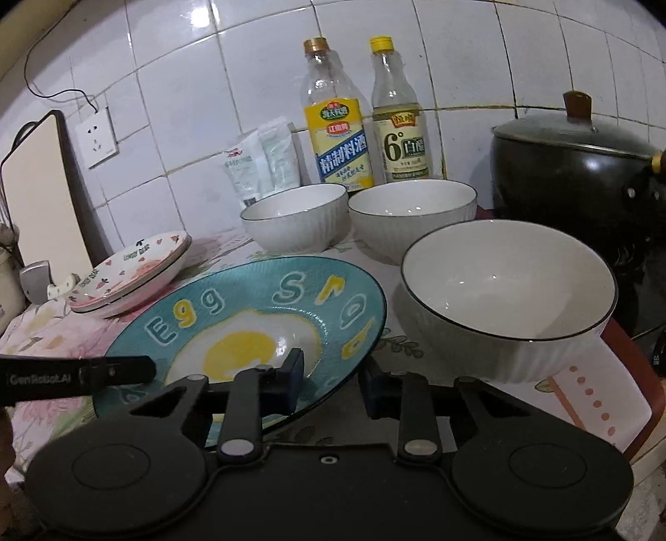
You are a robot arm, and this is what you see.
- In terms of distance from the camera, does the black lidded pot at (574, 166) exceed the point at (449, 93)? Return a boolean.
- false
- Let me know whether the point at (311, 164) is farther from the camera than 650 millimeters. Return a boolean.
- false
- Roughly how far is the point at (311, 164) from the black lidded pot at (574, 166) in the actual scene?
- 36.5 centimeters
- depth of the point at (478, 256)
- 18.6 centimeters
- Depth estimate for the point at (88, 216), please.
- 47.3 centimeters
